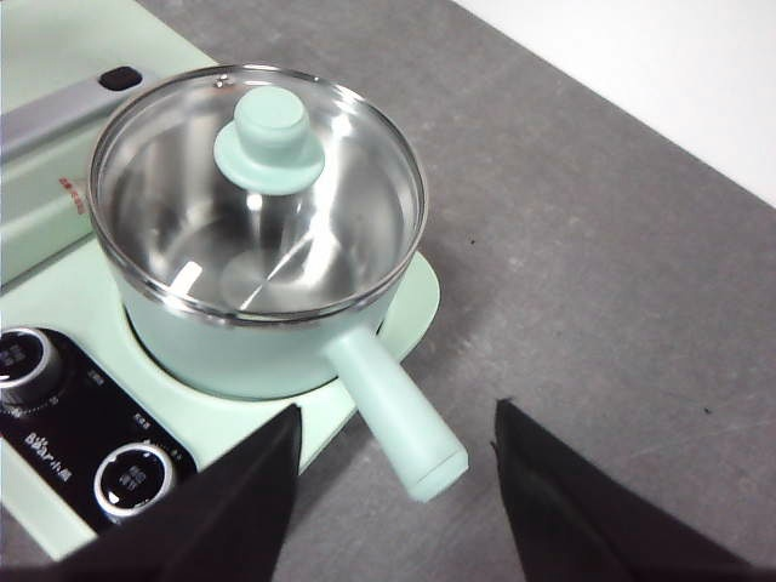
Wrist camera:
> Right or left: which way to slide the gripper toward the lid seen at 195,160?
Left, that's it.
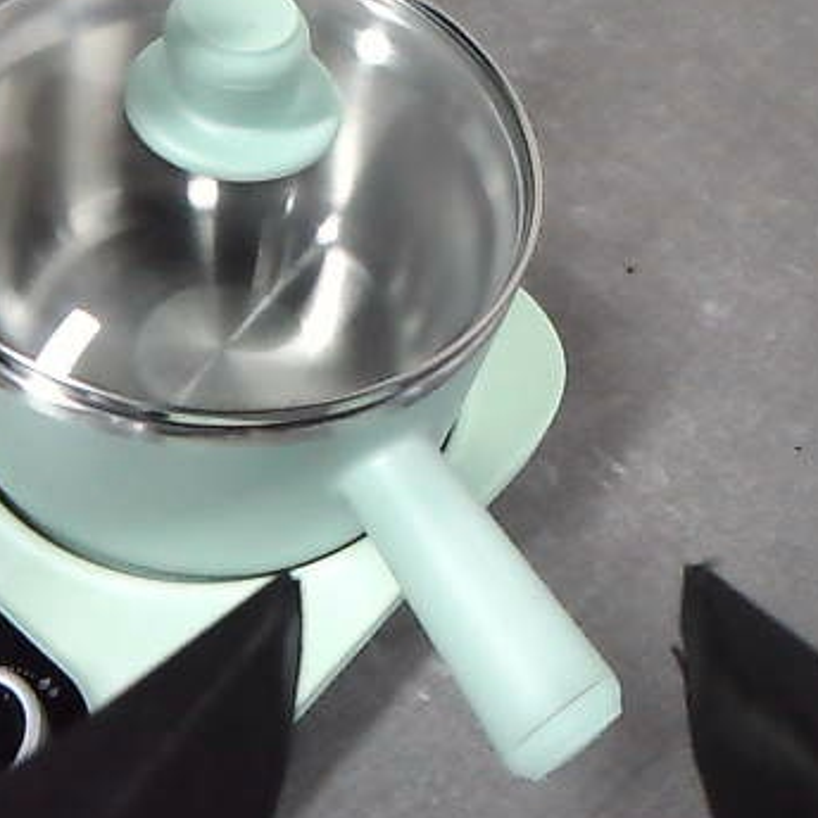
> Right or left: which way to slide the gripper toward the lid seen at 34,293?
Left, that's it.
